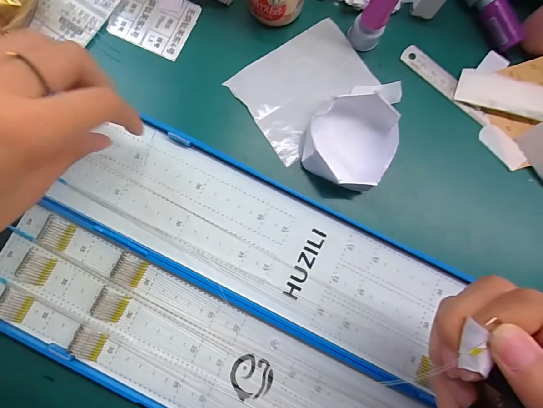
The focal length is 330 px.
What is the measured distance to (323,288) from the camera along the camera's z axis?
9.54 inches

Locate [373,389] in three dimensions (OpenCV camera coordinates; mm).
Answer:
(69, 127, 234)

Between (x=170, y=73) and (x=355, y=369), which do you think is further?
(x=170, y=73)

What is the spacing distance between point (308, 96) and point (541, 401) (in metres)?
0.219

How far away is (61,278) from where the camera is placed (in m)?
0.221

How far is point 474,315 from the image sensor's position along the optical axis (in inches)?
6.39

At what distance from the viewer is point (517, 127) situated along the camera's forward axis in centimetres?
27.0

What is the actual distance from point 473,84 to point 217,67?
0.200 m

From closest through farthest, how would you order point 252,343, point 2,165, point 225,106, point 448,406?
point 2,165
point 448,406
point 252,343
point 225,106

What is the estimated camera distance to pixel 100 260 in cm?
22.6

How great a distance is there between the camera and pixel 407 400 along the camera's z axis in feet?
0.762

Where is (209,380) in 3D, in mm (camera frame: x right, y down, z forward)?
(-43, 121, 223)

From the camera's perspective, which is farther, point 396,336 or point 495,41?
point 495,41

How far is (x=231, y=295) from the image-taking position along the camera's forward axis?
0.234m

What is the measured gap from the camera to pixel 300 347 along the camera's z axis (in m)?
0.233

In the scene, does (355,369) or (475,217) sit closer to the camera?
(355,369)

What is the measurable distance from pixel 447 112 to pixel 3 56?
291mm

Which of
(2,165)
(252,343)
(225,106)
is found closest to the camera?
(2,165)

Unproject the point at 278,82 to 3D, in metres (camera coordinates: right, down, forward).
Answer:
(0.004, -0.095, 0.264)

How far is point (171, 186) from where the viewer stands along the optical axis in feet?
0.788

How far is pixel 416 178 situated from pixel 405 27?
4.97 inches

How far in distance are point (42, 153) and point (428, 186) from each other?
0.255 meters

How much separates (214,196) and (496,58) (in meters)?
0.244
